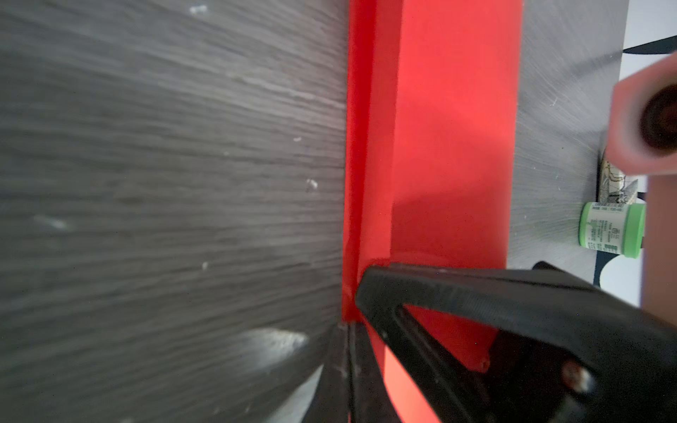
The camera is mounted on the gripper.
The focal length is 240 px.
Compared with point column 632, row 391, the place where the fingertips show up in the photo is higher.
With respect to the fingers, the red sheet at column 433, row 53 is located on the right.
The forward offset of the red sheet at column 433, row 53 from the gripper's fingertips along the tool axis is 2 in.
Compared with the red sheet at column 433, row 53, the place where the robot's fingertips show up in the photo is lower.
